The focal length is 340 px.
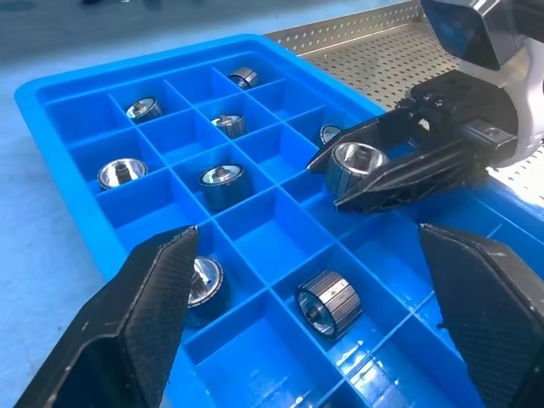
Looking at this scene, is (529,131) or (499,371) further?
(529,131)

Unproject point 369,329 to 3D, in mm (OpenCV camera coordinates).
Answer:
(57, 75, 196)

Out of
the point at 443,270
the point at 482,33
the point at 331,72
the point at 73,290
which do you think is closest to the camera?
the point at 443,270

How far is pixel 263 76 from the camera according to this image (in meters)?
0.342

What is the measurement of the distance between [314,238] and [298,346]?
68mm

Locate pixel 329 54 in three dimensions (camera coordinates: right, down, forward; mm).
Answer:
(80, -213, 473)

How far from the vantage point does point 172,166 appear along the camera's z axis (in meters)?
0.231

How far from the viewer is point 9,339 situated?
185mm

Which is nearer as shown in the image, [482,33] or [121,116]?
[482,33]

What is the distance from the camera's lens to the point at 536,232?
0.204 metres

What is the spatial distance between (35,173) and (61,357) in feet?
0.866

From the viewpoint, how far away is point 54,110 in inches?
10.22

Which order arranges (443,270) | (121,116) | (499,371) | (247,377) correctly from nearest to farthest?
(499,371) → (443,270) → (247,377) → (121,116)

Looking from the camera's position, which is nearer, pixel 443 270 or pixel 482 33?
pixel 443 270

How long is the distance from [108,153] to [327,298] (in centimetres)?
19.2

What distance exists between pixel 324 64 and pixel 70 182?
0.366 meters

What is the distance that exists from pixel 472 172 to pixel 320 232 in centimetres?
9.2

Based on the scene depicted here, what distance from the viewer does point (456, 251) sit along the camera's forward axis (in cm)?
8.3

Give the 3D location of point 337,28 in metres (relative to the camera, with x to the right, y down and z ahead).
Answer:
(0.092, -0.254, 0.478)

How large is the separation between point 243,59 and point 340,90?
0.117 meters

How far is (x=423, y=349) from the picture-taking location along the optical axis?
176 millimetres

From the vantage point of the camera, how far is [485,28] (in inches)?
5.78

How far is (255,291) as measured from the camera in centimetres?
18.9
